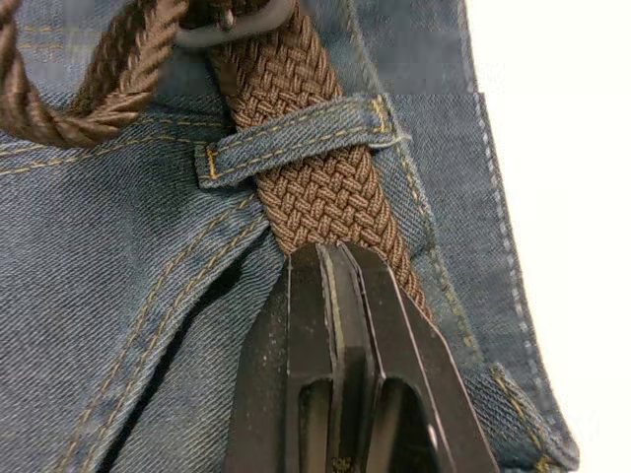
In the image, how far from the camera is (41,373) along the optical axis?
0.081 m

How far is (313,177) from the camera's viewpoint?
0.097 metres

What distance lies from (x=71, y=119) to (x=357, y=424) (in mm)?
69

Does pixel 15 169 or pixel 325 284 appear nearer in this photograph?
pixel 325 284

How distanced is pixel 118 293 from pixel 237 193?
1.42 inches

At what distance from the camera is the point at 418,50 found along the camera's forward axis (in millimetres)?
114

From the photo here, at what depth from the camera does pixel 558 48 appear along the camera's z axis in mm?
124

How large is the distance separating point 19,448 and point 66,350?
0.020 meters

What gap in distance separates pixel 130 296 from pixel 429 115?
0.301 ft

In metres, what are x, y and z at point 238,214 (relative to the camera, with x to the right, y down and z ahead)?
(-0.019, -0.005, 0.096)

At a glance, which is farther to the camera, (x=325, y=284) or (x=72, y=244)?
(x=72, y=244)

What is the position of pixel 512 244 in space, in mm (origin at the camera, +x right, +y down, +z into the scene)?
(54, 2, 105)

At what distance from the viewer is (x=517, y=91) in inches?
4.62

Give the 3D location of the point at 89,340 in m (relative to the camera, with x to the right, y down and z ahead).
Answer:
(-0.048, 0.023, 0.083)

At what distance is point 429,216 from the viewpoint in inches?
4.02

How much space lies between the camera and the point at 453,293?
101 mm

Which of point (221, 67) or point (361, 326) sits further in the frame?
point (221, 67)

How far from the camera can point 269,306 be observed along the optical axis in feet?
0.224

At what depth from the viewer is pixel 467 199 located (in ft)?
0.348

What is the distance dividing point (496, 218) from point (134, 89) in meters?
0.092

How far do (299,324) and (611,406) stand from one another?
8.9 centimetres
